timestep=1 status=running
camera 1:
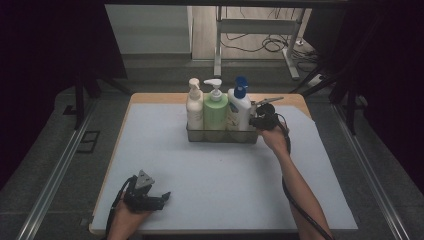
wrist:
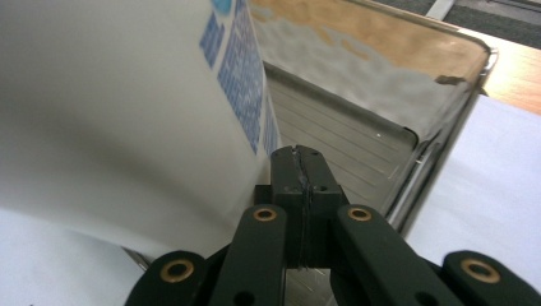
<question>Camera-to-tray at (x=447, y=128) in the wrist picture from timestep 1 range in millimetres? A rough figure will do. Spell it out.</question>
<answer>One hundred twelve millimetres.</answer>
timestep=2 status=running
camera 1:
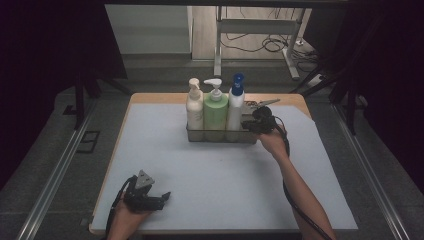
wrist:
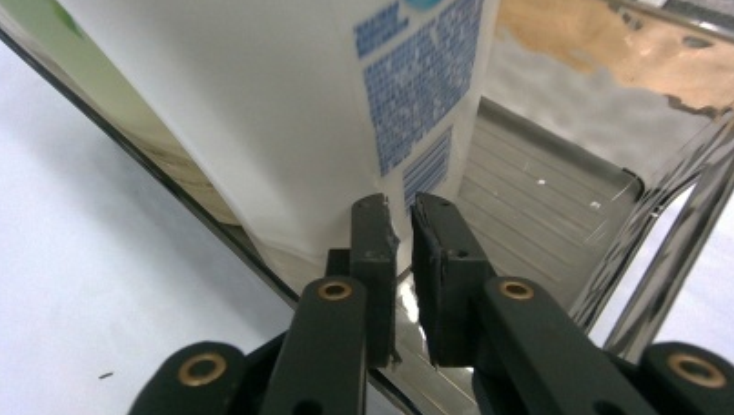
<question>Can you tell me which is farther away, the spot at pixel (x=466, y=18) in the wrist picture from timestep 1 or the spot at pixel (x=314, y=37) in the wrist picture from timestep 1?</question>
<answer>The spot at pixel (x=466, y=18) in the wrist picture from timestep 1.</answer>
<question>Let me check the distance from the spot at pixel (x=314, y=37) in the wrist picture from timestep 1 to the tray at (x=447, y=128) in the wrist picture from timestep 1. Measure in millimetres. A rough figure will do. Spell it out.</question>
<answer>One hundred one millimetres.</answer>
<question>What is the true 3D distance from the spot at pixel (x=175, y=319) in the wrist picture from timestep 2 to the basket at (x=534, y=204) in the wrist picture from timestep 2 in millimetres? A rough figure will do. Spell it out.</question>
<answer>One hundred seventy-three millimetres.</answer>
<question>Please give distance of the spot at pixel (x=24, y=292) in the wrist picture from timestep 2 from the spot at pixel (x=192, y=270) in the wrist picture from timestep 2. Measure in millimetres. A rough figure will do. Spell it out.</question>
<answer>Eighty-four millimetres.</answer>
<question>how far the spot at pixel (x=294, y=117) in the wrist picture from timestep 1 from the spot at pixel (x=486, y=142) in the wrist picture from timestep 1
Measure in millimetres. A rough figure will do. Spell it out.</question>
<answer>One hundred twenty-seven millimetres.</answer>
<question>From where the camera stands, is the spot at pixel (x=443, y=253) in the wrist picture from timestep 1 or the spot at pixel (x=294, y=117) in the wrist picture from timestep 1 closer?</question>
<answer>The spot at pixel (x=443, y=253) in the wrist picture from timestep 1.</answer>
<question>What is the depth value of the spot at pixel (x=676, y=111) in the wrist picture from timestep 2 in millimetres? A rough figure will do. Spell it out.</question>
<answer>One hundred fifty-six millimetres.</answer>
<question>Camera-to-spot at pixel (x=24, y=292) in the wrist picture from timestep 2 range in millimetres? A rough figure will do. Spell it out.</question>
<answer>One hundred ninety millimetres.</answer>
